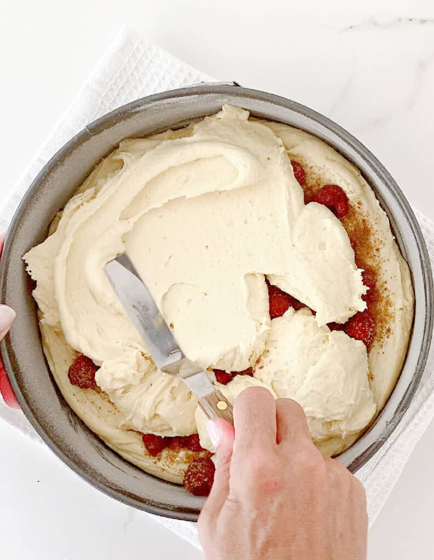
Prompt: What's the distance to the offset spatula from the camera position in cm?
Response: 56.4 centimetres

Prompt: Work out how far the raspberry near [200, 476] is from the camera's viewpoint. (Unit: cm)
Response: 55.6 centimetres

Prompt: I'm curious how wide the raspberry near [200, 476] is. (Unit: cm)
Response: 2.1 centimetres

